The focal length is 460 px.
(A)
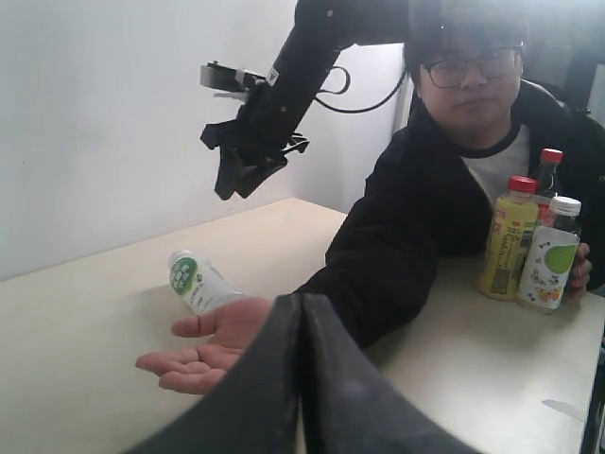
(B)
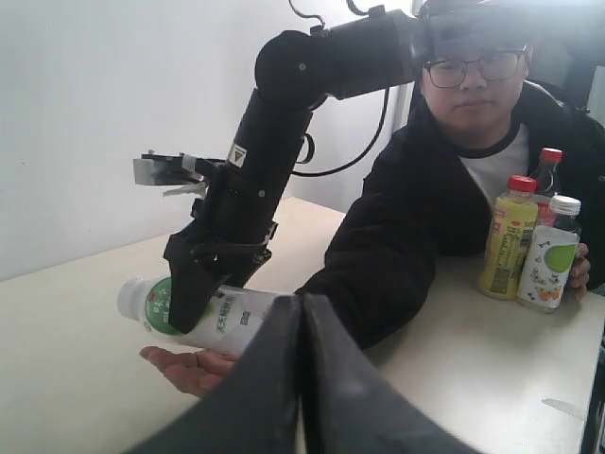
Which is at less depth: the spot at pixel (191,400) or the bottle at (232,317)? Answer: bottle at (232,317)
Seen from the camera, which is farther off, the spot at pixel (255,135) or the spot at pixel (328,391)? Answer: spot at pixel (255,135)
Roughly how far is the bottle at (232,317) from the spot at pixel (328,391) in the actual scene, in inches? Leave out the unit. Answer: 11.3
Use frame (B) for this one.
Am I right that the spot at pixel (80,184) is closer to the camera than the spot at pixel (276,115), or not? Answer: no
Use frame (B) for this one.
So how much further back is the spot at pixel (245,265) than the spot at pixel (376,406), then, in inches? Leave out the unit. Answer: 12.8
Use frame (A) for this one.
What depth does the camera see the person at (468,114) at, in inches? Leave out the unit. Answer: 26.9
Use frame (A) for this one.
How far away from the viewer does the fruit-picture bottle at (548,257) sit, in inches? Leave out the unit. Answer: 27.1
